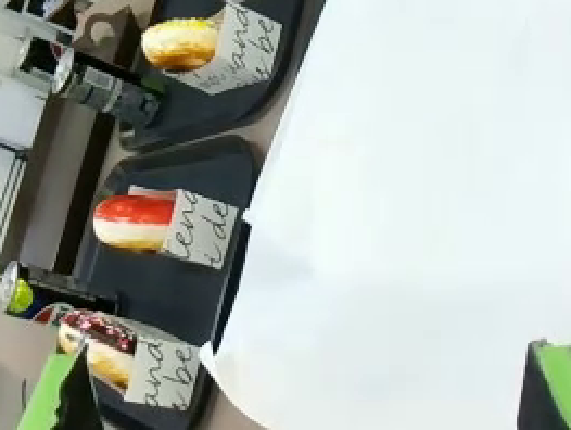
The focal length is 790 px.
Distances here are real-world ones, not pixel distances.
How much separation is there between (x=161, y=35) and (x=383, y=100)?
249 millimetres

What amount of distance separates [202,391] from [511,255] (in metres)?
0.302

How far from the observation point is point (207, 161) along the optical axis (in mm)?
698

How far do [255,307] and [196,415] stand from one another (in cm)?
12.6

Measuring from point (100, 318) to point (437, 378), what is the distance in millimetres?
314

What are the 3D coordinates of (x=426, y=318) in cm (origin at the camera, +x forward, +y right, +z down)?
(39.5, 7.2, 5.3)

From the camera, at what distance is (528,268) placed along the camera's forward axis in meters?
0.350

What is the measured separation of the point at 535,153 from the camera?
36.7 cm

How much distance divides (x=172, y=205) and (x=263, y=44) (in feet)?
0.507

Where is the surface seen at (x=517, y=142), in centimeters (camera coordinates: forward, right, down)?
(37.9, 11.6, -3.5)

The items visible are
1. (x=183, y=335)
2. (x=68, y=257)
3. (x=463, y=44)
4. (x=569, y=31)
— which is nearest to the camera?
(x=569, y=31)

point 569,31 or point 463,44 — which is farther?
point 463,44

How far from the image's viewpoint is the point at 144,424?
635 millimetres

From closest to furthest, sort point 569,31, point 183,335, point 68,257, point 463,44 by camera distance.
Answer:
point 569,31 → point 463,44 → point 183,335 → point 68,257

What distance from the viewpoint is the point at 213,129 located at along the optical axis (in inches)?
27.90

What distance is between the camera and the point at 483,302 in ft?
1.199

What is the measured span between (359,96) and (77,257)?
1.695 feet

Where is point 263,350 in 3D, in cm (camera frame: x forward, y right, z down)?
(48.7, -1.3, 8.5)

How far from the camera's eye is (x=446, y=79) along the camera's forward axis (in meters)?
0.437

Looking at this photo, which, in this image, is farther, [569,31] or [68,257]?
[68,257]

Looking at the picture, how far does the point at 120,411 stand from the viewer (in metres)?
0.683

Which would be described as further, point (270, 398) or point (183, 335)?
point (183, 335)

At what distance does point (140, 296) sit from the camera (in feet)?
2.396
